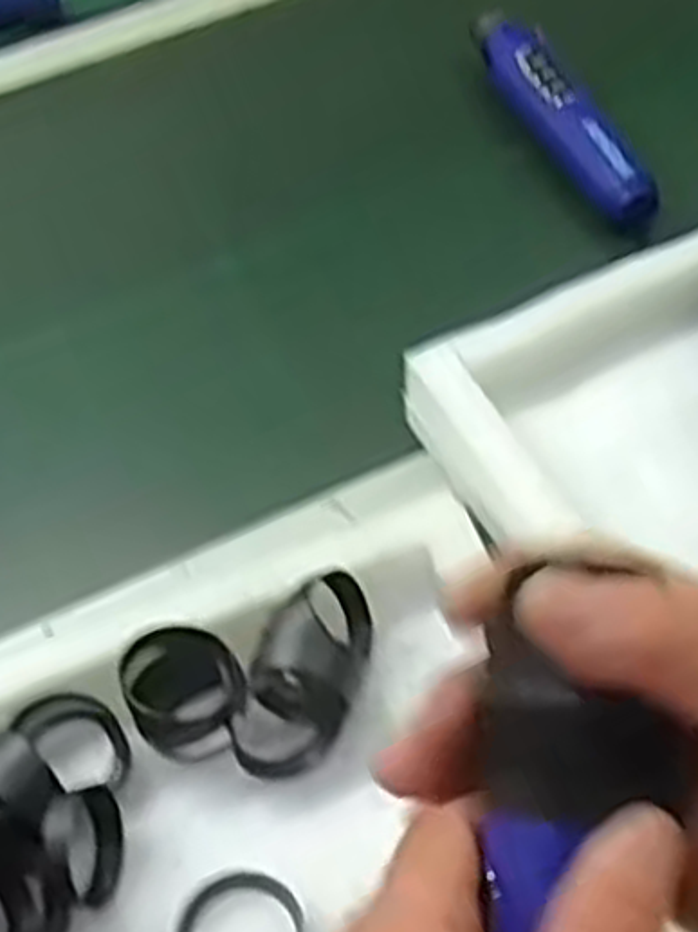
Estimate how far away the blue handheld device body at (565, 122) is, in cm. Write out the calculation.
Opposite edges: (482, 16), (647, 224)
Real span: about 15.3 cm
Span in the image = sqrt((647 - 482)^2 + (224 - 16)^2) = 265 px
Focal length: about 1280 px
Depth = focal length * real span / span in the image = 1280 * 15.3 / 265 = 73.9 cm
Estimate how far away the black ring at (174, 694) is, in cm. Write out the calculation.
Opposite edges: (181, 626), (181, 763)
Real span: about 5.4 cm
Span in the image = 763 - 626 = 137 px
Depth = focal length * real span / span in the image = 1280 * 5.4 / 137 = 50.5 cm
